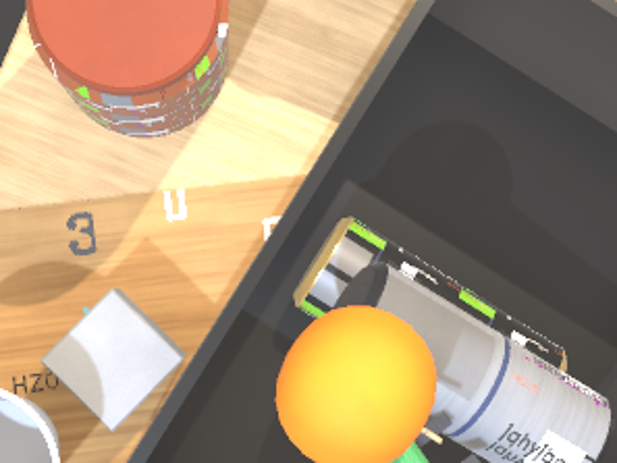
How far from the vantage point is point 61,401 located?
727 mm

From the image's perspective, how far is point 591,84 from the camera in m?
0.690

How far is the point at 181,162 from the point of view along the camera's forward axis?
0.737 meters

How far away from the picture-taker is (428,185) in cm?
73.9

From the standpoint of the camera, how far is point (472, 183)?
74.0cm

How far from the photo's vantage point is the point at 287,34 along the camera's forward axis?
74.3cm

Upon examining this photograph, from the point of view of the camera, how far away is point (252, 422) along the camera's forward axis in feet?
2.390
